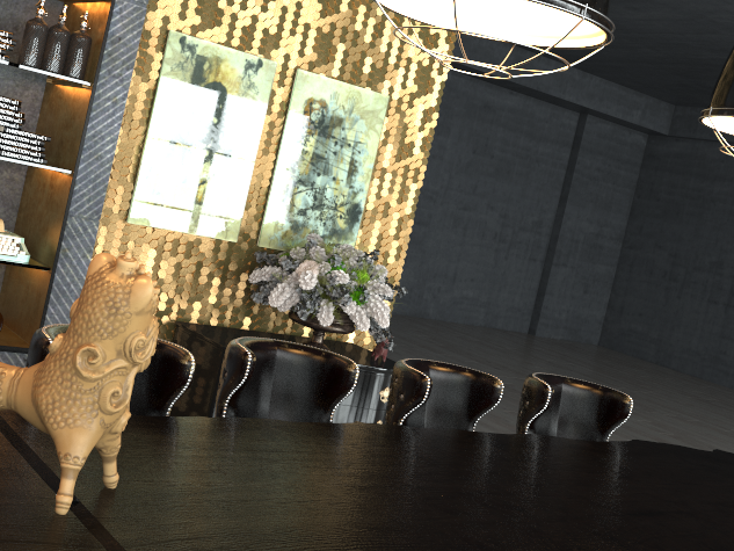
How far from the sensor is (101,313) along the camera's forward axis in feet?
6.61

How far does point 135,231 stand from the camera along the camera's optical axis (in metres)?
5.58

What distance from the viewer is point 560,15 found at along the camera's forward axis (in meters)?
2.78

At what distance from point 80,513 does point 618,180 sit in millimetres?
16997

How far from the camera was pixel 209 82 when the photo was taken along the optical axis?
18.5 feet

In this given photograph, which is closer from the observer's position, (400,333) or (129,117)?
(129,117)

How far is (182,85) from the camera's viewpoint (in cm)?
553

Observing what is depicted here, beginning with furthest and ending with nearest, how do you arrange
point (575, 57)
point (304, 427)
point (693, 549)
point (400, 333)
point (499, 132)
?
point (499, 132) > point (575, 57) > point (400, 333) > point (304, 427) > point (693, 549)

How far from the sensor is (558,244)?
57.7ft

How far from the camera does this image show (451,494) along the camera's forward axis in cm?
288

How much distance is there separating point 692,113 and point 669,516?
15.4 metres

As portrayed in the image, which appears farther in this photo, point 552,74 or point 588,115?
point 588,115

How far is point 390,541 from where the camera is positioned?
7.74ft

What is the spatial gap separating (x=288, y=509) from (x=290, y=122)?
154 inches

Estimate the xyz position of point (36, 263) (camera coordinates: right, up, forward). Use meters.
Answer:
(-1.64, 0.05, 5.01)

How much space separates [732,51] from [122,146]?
10.4 feet

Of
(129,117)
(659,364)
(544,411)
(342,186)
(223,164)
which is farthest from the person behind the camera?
(659,364)

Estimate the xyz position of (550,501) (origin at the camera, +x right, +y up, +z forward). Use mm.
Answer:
(524, -650, 3071)

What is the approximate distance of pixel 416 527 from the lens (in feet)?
8.23

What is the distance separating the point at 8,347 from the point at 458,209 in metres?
11.9

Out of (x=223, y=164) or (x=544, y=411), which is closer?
(x=544, y=411)

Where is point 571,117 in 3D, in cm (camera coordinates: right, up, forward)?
(340, 264, 1741)

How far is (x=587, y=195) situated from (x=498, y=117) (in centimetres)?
243
